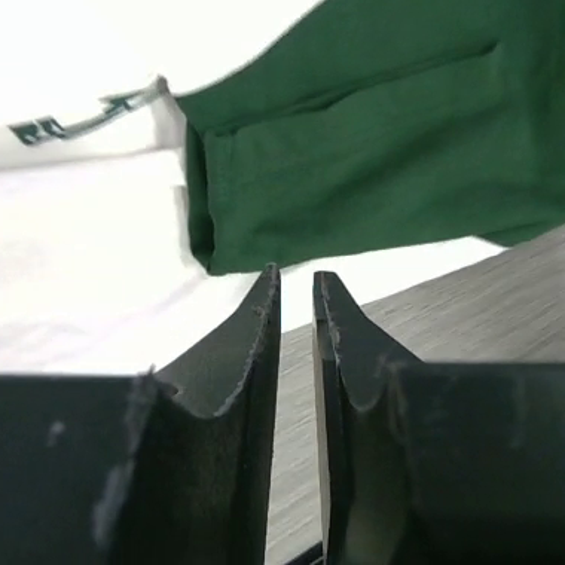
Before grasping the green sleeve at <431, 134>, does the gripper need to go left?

nope

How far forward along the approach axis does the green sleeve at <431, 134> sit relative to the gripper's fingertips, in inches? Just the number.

5.1

